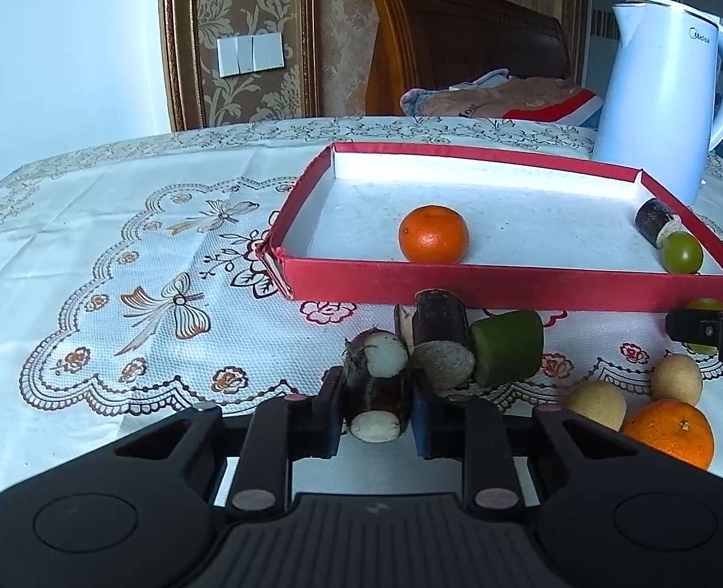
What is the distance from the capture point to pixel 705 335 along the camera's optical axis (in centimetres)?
15.1

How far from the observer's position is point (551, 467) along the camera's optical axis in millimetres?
74

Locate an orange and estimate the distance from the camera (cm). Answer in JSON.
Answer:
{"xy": [669, 434], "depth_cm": 11.6}

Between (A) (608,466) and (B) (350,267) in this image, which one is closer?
(A) (608,466)

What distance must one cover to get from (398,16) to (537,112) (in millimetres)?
517

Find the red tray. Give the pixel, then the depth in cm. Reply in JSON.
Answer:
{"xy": [519, 287], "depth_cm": 20.8}

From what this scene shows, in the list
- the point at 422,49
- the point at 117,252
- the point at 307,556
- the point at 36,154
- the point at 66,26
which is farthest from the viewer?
the point at 422,49

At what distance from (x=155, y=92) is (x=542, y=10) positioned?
7.427 feet

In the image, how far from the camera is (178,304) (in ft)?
0.75

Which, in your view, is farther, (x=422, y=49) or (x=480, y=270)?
(x=422, y=49)

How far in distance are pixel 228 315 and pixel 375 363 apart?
117 millimetres

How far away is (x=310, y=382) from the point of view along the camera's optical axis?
0.18m

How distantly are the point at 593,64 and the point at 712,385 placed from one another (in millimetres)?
3709

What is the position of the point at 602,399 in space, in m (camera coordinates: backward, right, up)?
(-0.143, 0.096, -0.043)

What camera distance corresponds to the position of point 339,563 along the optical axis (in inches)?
1.88

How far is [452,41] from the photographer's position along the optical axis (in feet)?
3.99

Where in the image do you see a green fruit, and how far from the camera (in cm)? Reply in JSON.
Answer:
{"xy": [682, 252], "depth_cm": 22.9}

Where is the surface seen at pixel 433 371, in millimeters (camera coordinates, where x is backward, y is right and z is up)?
(-167, 30, -32)

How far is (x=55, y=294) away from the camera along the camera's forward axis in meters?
0.24

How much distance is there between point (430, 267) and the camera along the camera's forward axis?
202 mm
